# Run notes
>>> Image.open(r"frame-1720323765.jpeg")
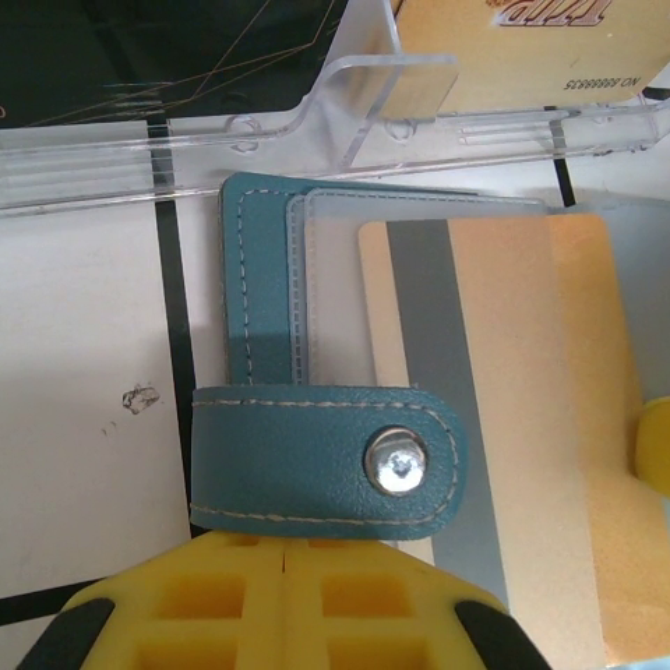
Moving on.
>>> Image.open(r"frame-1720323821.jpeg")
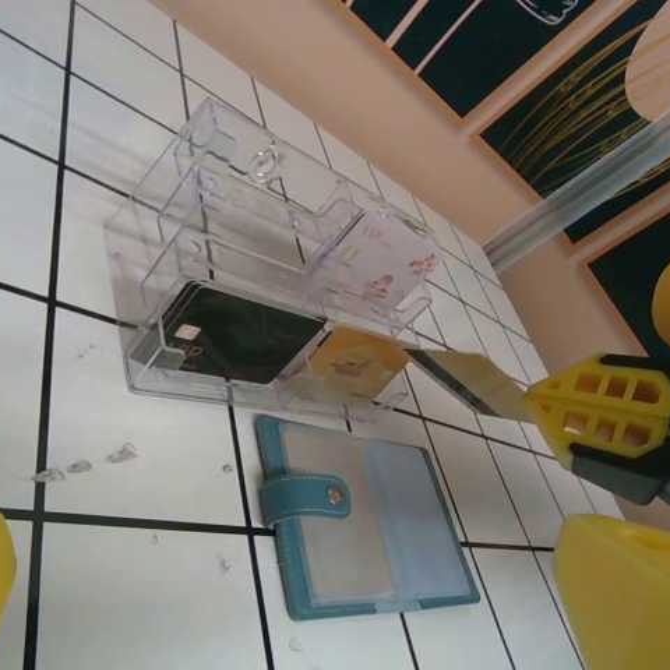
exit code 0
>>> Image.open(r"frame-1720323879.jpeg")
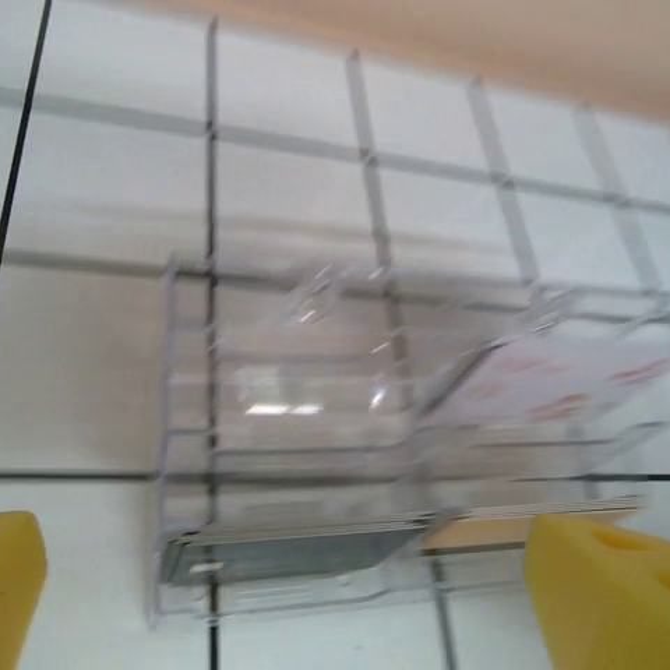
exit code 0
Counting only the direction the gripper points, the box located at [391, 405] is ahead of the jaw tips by 6.4 inches.
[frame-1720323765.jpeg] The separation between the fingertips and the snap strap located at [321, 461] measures 1.1 inches.
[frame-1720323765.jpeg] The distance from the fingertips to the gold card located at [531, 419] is 2.1 inches.
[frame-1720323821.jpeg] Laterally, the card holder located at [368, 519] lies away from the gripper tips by 1.9 inches to the right.
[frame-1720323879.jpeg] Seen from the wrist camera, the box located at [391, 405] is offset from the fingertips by 2.2 inches to the right.
